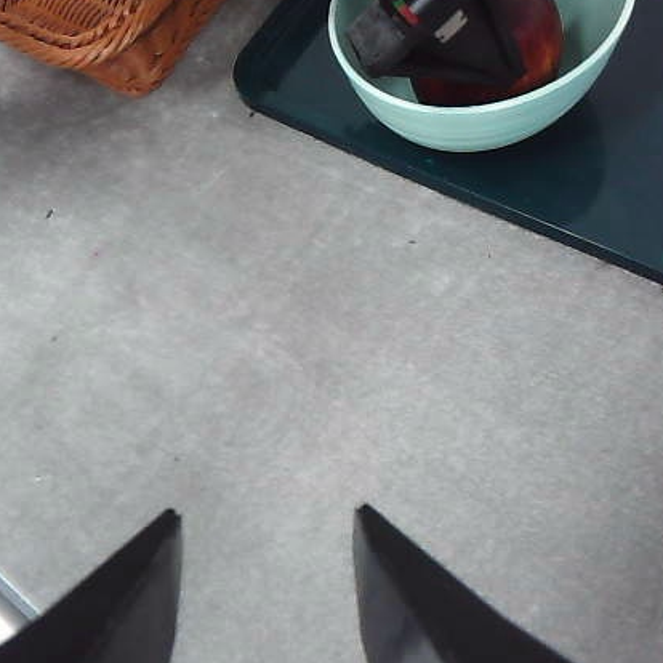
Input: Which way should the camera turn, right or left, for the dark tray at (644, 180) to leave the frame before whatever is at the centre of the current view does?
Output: left
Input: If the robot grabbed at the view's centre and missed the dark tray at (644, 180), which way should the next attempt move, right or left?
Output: right
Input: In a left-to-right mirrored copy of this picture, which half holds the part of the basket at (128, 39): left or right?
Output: right
